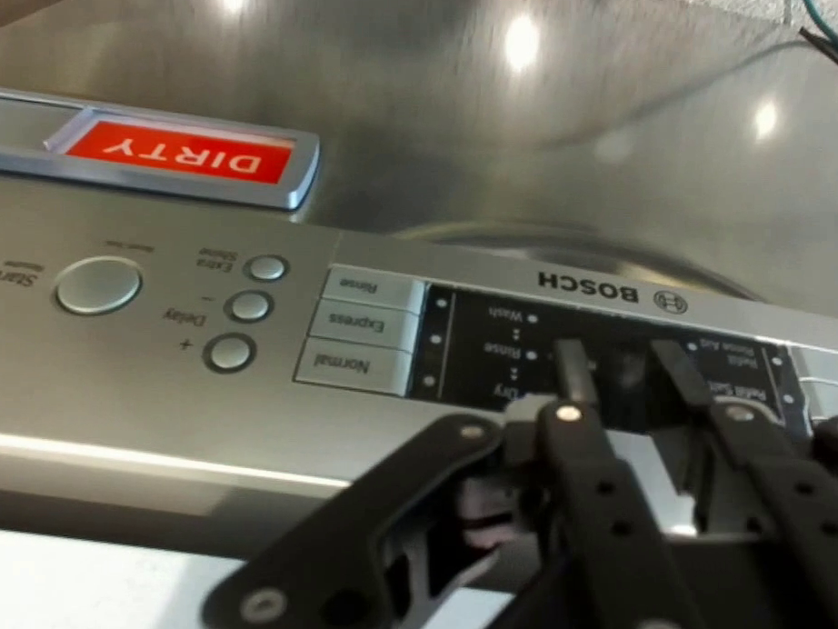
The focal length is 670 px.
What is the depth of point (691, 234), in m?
0.313
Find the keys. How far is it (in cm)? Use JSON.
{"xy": [363, 327], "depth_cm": 19.0}
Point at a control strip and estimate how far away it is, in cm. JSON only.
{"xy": [122, 384], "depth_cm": 16.7}
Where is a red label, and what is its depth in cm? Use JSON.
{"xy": [180, 151], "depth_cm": 24.7}
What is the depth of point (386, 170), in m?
0.302
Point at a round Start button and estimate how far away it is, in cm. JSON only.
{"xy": [98, 286], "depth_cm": 18.5}
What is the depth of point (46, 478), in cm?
15.8
